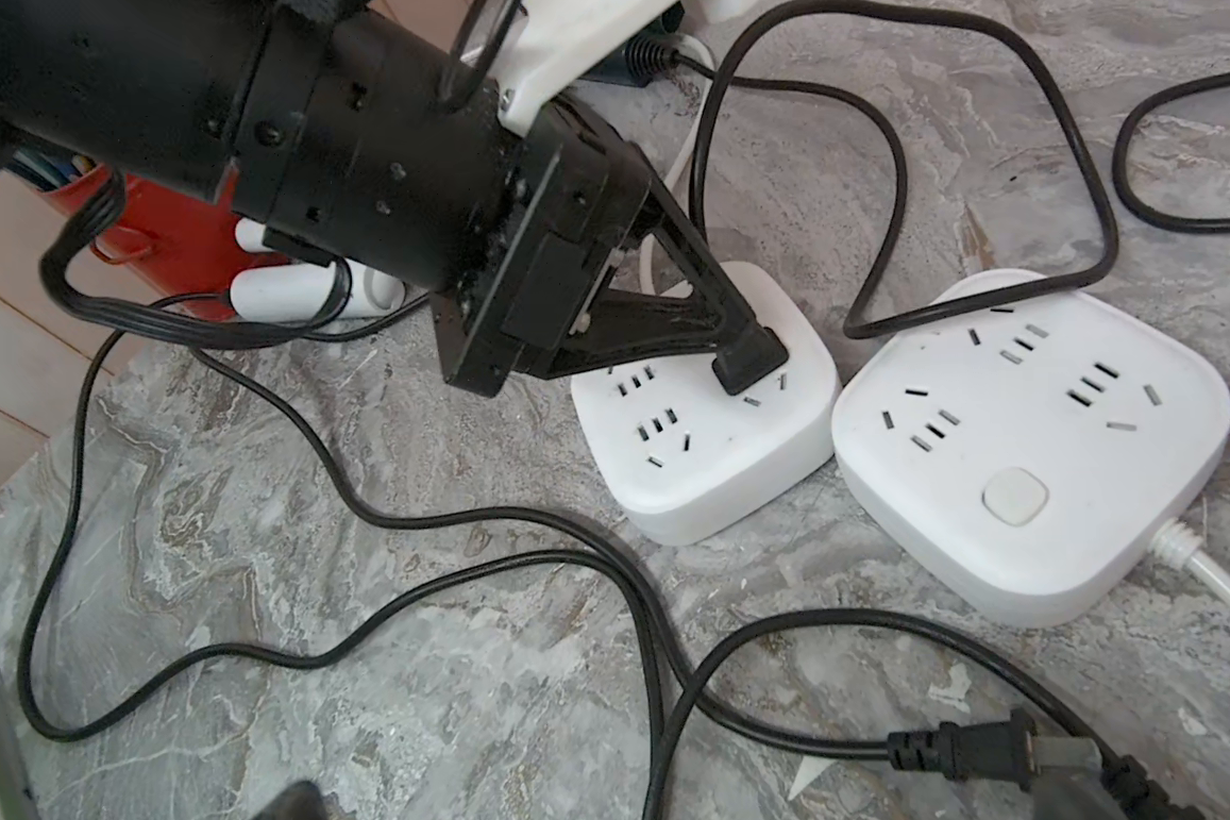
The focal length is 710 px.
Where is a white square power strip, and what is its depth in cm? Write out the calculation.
Pixel: (1027, 427)
Endpoints: (916, 330), (1149, 539)
Apparent size = √((1149 − 916)² + (539 − 330)²) = 313 px
Real size ≈ 9.6 cm
Distance = focal length × real size / apparent size = 710 × 9.6 / 313 = 21.8 cm
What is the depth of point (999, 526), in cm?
21.2
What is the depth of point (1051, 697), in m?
0.204
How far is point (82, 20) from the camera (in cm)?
13.0
